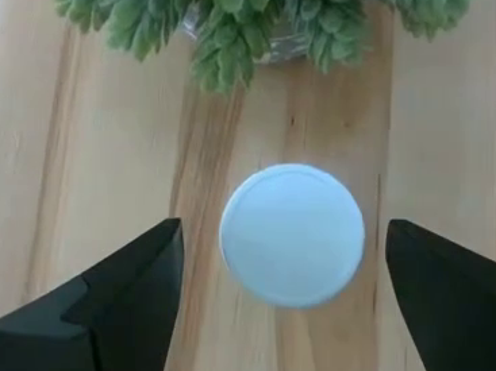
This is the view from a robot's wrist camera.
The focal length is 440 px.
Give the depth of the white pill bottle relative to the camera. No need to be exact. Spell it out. Four inches
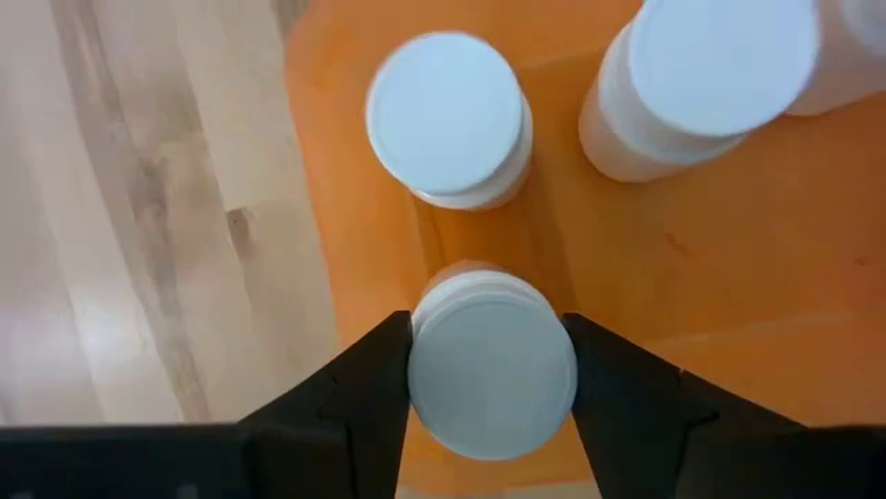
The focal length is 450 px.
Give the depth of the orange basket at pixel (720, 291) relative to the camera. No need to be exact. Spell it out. Seven inches
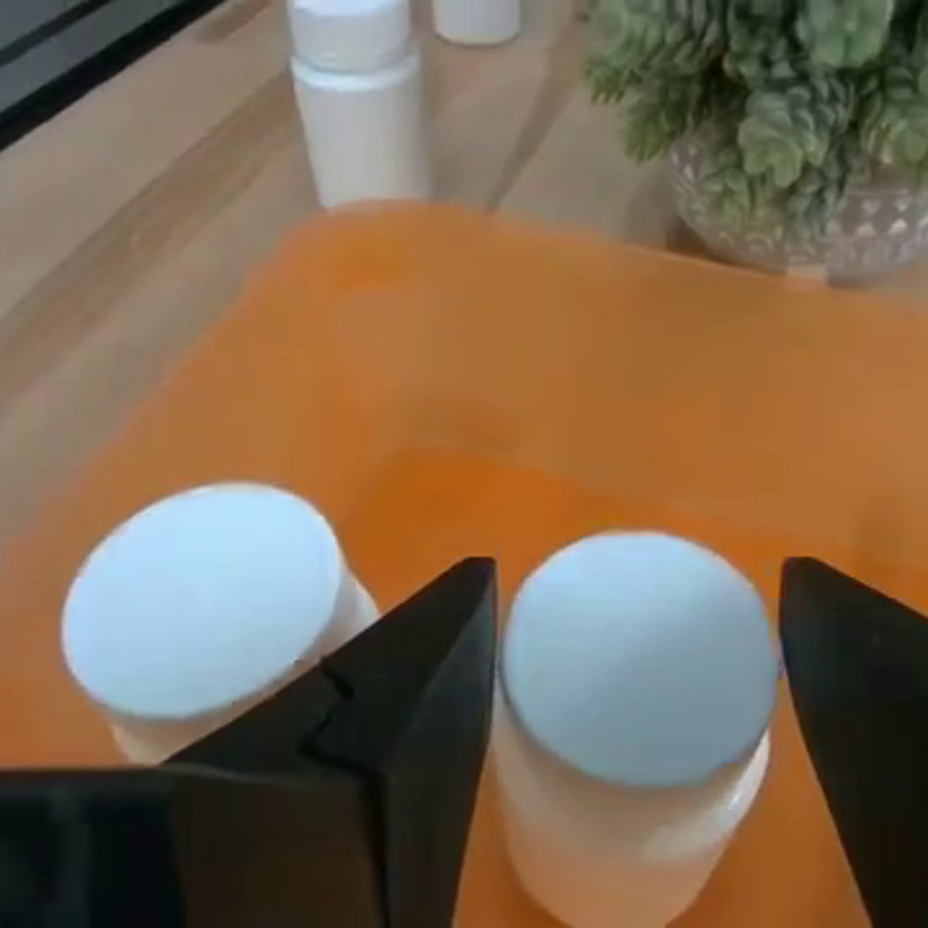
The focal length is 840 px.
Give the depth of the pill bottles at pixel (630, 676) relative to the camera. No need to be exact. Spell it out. Four inches
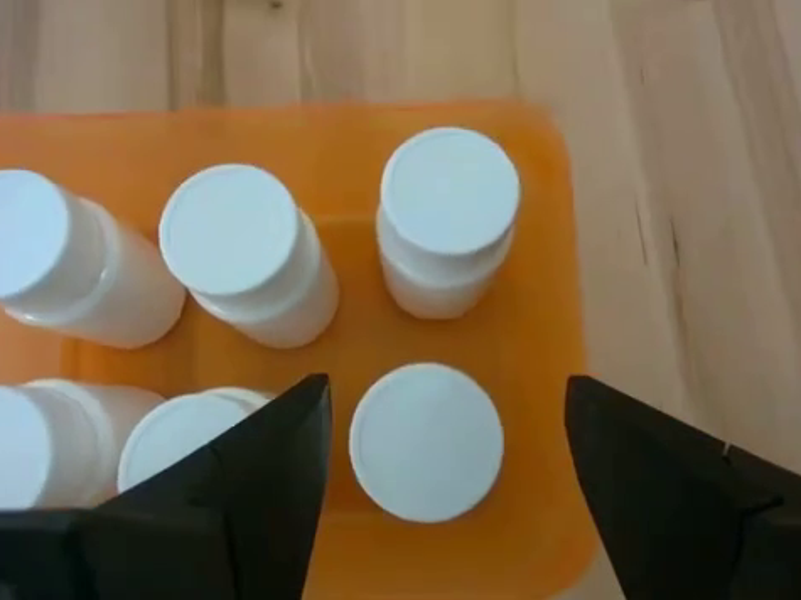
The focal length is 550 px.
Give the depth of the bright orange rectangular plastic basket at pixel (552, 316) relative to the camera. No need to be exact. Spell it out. Eight inches
